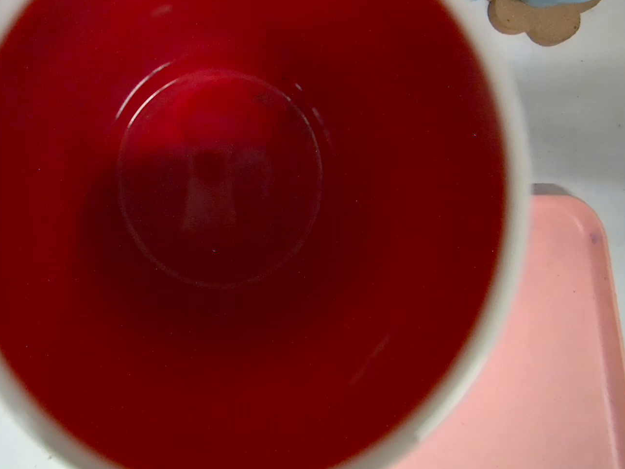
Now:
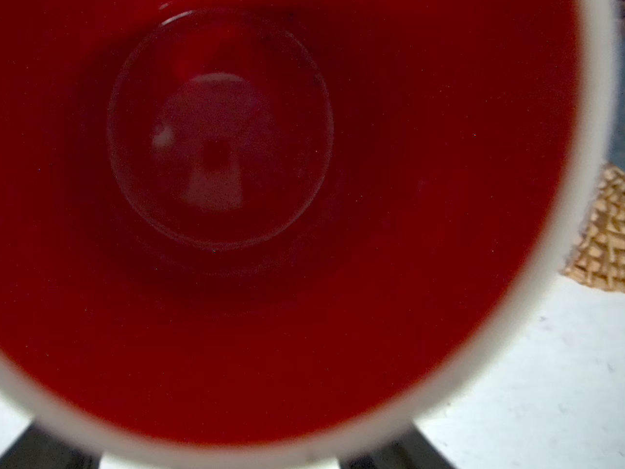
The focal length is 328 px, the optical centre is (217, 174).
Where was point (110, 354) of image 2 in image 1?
on the gripper
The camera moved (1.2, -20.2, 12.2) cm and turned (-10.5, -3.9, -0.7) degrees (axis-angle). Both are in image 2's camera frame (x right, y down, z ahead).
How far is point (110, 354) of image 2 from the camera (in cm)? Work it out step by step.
In image 1: it moves with the camera, so can't triangulate
Estimated depth ≈ 5.0 cm
